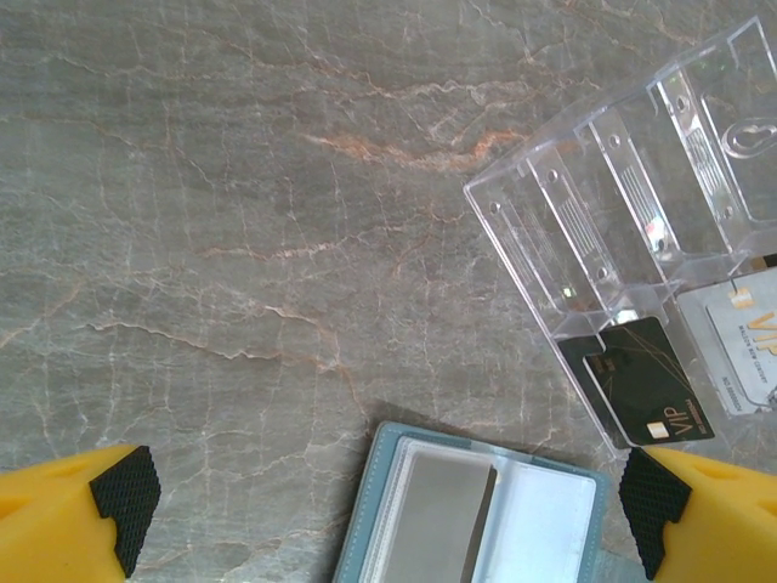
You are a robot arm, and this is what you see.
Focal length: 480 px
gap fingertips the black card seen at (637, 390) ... 22.6 cm
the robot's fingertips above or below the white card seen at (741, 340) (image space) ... Below
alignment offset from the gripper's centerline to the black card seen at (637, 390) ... 14.0 cm right, 9.4 cm down
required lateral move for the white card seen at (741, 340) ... Right
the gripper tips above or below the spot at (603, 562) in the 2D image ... Above
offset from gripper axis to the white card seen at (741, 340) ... 18.7 cm right, 6.0 cm down
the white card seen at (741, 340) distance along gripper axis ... 14.9 cm
